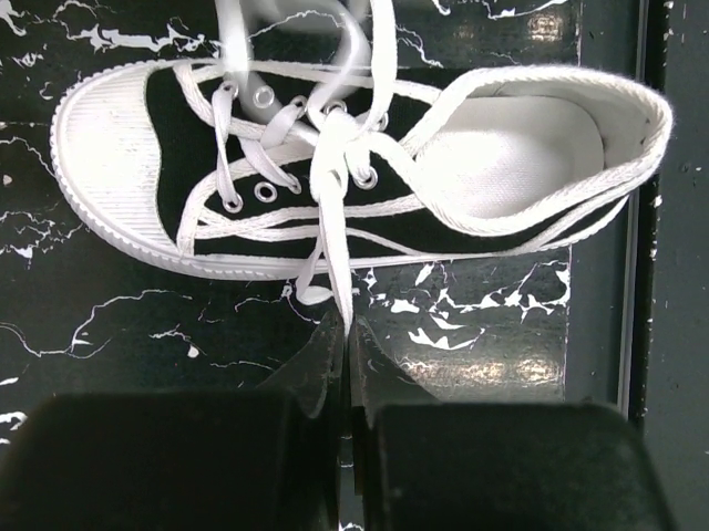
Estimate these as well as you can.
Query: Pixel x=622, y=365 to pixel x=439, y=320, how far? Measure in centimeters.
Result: 10.6 cm
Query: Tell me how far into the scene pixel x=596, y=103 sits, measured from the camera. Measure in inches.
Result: 6.5 in
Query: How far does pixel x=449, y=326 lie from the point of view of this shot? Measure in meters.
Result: 0.226 m
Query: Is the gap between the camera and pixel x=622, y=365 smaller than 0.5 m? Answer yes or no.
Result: Yes
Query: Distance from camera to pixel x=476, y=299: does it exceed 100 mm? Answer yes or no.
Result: Yes
